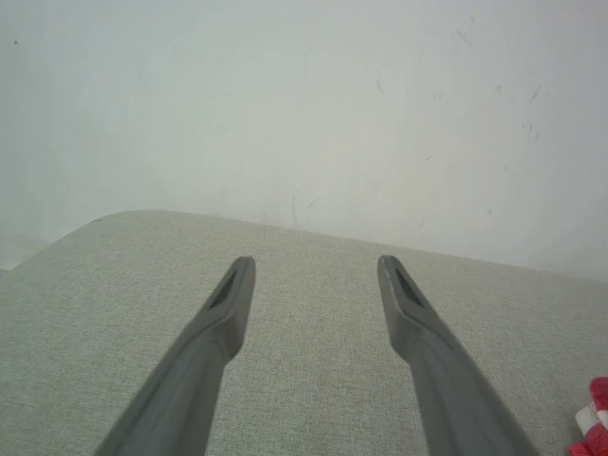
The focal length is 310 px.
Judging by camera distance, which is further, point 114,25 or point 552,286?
point 114,25

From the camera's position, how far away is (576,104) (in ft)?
1.62

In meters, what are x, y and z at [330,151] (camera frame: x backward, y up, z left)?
(-0.588, 0.143, -0.050)

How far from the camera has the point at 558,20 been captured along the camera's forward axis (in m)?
0.45

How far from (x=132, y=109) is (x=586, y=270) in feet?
3.25

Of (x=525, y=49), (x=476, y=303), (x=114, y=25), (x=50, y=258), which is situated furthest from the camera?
(x=114, y=25)

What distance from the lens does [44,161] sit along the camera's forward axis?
2.221ft

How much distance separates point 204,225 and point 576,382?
47.5 cm

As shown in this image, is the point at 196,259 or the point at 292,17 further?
the point at 292,17

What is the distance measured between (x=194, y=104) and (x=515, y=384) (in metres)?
0.62

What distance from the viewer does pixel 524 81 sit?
49.2cm

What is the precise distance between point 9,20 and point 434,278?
829 millimetres

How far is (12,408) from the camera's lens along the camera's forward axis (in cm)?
21.0

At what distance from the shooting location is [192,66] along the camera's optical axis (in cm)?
55.8

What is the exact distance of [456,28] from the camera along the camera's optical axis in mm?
477

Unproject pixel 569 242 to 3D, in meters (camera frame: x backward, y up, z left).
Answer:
(-0.599, -0.029, -0.557)

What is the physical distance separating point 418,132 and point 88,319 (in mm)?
542

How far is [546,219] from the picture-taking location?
58.6 cm

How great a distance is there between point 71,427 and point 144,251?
8.75 inches

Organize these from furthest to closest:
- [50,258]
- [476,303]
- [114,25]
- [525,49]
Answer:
[114,25], [525,49], [50,258], [476,303]

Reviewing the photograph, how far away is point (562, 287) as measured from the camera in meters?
0.41

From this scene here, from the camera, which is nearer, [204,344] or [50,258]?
[204,344]

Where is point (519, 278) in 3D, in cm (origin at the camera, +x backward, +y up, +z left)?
(-41.6, -7.2, -30.7)
